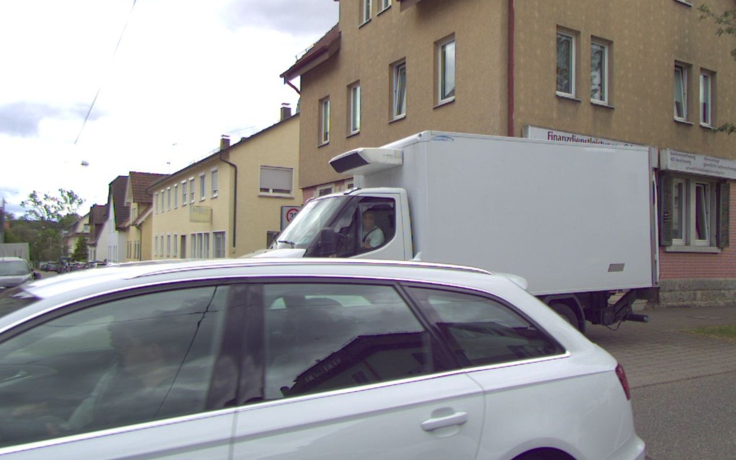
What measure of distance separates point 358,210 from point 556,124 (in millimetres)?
7155

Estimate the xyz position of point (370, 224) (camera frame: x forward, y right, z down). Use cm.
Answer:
(762, 3, -7)

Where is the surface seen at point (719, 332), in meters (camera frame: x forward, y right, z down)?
(10.12, 6.17, 1.73)

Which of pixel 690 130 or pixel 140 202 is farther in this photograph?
pixel 140 202

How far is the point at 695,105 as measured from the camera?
15.6m

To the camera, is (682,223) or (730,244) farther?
(730,244)

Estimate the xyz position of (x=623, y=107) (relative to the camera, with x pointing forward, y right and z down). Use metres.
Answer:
(13.91, 6.14, -2.83)

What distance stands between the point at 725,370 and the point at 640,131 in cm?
818

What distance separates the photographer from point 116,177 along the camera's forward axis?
6414 centimetres

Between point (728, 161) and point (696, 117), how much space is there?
1.57 meters

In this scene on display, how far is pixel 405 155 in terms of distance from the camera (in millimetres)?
7578

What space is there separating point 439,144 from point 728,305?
1159 centimetres

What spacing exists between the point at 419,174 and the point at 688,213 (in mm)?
11155

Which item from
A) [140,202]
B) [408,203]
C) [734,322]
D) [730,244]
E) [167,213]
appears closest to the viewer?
[408,203]

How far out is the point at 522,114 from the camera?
479 inches

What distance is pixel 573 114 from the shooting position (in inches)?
511

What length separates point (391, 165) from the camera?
796cm

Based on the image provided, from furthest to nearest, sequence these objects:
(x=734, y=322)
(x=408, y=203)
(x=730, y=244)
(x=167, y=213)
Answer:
(x=167, y=213) > (x=730, y=244) > (x=734, y=322) > (x=408, y=203)

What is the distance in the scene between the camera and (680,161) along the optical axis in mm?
14625

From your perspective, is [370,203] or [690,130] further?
[690,130]

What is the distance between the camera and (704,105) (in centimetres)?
1596

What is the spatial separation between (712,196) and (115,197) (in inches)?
2333

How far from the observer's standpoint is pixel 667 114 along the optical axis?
14791 mm
